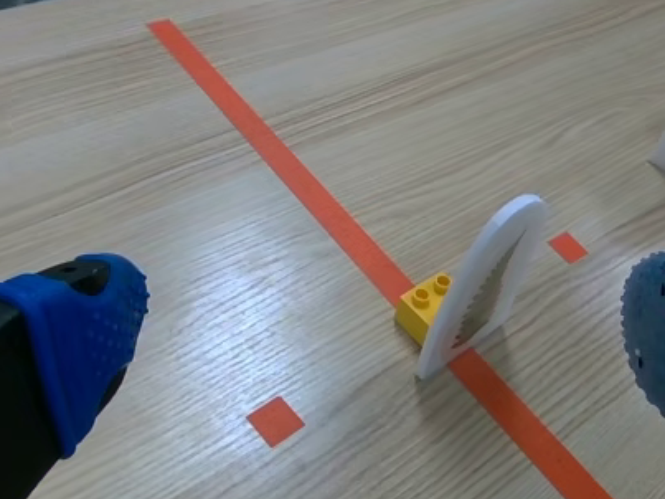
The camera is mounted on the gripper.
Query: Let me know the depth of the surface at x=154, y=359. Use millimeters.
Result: 319 mm.
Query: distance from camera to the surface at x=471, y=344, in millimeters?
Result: 346 mm.
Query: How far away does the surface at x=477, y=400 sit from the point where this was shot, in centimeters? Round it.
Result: 33 cm.
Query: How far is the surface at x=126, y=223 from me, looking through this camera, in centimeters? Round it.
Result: 37 cm.
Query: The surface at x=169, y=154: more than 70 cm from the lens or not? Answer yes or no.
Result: No.
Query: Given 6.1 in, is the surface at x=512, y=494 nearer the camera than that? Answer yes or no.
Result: No.
